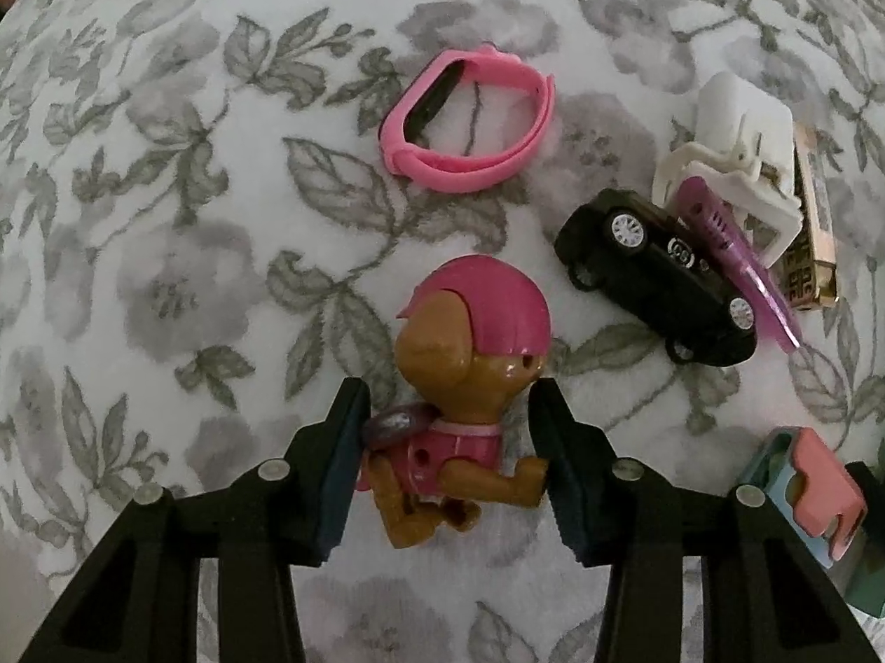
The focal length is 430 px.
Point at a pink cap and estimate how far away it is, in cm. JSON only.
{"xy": [511, 321], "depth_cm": 9.4}
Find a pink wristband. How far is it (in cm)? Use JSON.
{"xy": [433, 169], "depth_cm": 13.3}
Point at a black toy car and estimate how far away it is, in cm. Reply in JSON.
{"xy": [623, 248], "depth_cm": 10.8}
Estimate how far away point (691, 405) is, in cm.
12.8
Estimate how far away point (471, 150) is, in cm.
15.0
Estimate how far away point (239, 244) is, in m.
0.147
